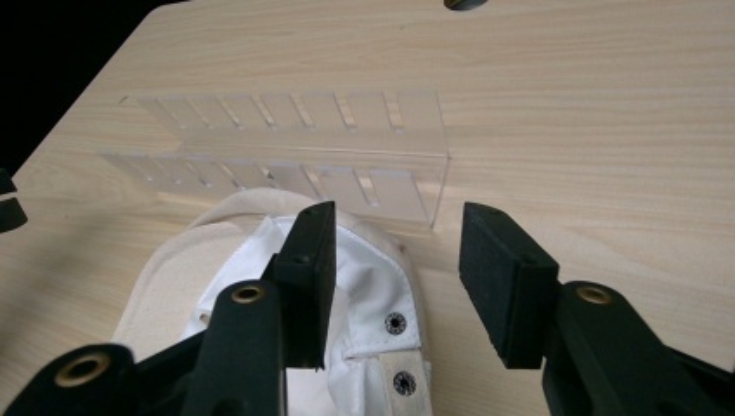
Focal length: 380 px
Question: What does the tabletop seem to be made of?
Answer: It seems to be made of light wood or a wood-grain laminate.

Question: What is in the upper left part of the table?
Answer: It is a clear, see-through rack with a row of slots along each side.

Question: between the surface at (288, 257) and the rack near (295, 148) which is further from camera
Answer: the rack near (295, 148)

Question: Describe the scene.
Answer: A black two-fingered gripper is open above a pale wood-grain table. Below it is a white and cream fabric item with two dark metal snaps, and behind that is a clear slotted rack. The top left corner of the view is dark.

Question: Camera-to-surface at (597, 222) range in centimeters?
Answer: 23.3 centimetres

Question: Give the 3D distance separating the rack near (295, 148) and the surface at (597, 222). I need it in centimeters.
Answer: 24.9 centimetres

